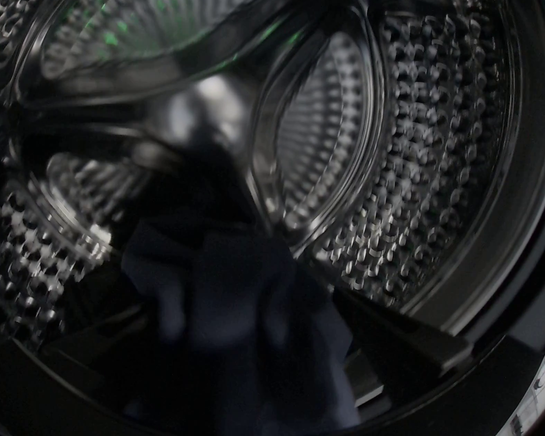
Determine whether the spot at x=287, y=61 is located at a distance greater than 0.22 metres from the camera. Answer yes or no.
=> No.
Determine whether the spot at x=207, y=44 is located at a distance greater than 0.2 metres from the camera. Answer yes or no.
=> No.
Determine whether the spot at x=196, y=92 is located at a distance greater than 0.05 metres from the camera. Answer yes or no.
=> Yes.
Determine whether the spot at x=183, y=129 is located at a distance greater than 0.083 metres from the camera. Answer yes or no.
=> Yes.
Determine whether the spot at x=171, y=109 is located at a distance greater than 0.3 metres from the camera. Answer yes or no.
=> No.
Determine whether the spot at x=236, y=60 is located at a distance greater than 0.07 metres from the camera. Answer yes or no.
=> Yes.
